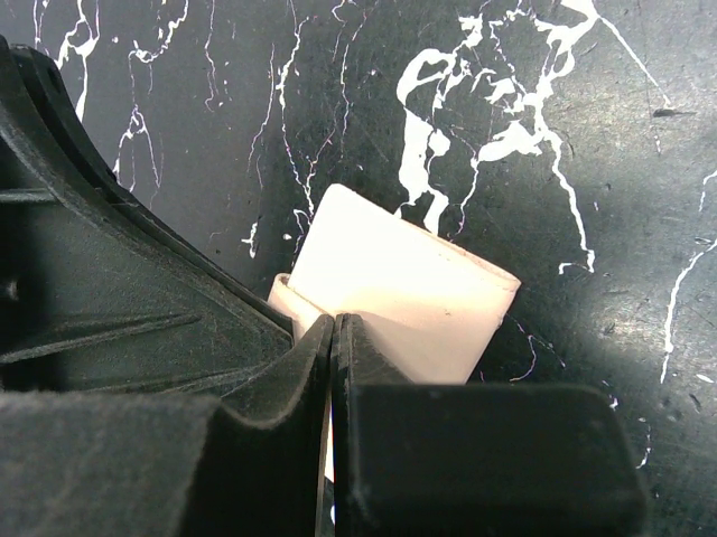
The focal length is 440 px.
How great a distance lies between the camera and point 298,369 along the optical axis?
9.3 centimetres

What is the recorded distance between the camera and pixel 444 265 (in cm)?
14.1

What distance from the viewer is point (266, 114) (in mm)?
181

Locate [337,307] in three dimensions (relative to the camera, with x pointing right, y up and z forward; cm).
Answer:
(-0.8, -1.2, 15.9)

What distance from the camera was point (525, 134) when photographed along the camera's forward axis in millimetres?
138

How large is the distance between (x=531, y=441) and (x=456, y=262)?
0.11 m

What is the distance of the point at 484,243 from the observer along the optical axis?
0.489ft

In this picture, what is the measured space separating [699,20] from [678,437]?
0.12 metres

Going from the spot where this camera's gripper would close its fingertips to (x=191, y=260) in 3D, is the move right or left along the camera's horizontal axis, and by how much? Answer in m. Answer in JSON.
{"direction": "left", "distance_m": 0.043}

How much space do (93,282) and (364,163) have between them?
97 mm

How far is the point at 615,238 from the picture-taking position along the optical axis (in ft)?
0.43

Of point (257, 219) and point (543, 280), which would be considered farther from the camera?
point (257, 219)

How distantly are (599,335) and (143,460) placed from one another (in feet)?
0.46

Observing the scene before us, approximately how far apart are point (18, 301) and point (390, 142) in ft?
0.40

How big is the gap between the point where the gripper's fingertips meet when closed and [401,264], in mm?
30

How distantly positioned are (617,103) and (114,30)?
22.4 cm

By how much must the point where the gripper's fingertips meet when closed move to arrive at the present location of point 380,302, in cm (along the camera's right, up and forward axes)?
(1.5, 0.7, 0.2)

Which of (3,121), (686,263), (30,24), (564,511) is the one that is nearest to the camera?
(564,511)

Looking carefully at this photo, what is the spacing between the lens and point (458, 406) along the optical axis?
0.03m

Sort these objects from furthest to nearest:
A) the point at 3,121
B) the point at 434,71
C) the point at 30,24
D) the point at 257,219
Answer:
the point at 30,24 > the point at 257,219 > the point at 434,71 > the point at 3,121

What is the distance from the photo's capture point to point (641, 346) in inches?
5.22

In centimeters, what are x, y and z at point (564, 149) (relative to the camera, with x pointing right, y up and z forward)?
(6.2, 3.8, 13.3)

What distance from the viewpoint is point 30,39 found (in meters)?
0.24

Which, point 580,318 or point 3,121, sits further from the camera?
point 580,318

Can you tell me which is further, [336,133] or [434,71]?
[336,133]

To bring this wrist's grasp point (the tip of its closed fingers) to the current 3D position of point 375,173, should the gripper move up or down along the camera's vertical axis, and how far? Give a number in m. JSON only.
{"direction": "up", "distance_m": 0.053}

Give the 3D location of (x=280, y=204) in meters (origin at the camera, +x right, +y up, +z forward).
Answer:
(-0.033, 0.029, 0.185)
